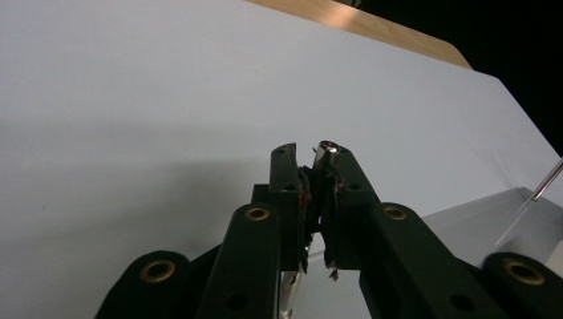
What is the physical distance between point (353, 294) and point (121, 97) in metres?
0.134

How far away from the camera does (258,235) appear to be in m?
0.063

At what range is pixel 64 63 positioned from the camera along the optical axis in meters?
0.122

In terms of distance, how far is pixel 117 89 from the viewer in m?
0.128

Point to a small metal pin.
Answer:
(323,152)

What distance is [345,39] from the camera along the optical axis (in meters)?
0.273

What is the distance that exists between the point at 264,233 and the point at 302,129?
0.391 feet

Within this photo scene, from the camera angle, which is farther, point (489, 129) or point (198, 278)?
point (489, 129)

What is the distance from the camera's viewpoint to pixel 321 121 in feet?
0.624

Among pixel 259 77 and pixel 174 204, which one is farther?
pixel 259 77

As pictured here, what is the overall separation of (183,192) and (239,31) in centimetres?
12.6

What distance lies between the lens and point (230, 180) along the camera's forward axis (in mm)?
134

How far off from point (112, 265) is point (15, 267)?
2.4cm

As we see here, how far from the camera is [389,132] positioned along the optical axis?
228mm

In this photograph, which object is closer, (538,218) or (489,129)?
(538,218)

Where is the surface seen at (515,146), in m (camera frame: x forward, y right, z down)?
(0.367, 0.301, -0.017)

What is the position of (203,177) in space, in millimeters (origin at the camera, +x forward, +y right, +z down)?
(128, -34, 8)

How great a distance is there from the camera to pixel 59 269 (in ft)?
0.288
